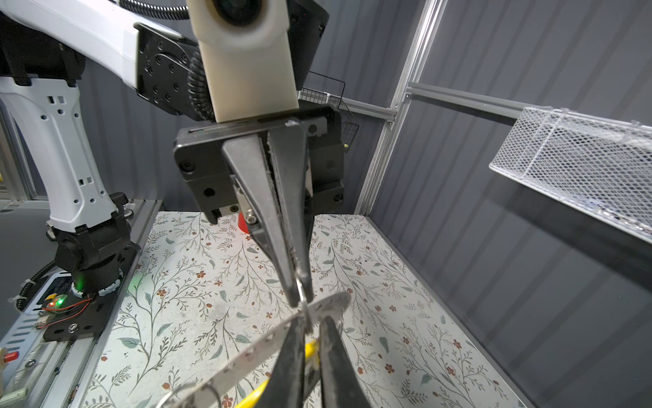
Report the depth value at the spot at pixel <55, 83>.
The estimated depth of the spot at pixel <55, 83> from the camera is 0.292m.
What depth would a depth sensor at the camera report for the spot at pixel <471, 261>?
The spot at pixel <471, 261> lies at roughly 0.575m from the camera.
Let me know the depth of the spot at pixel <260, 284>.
The estimated depth of the spot at pixel <260, 284> from the camera is 0.526m.
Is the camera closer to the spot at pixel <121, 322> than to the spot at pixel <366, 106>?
Yep
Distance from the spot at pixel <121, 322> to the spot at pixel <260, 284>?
The estimated distance from the spot at pixel <121, 322> to the spot at pixel <260, 284> is 0.247m.
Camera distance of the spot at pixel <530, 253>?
By my estimate, the spot at pixel <530, 253> is 0.468m from the camera.
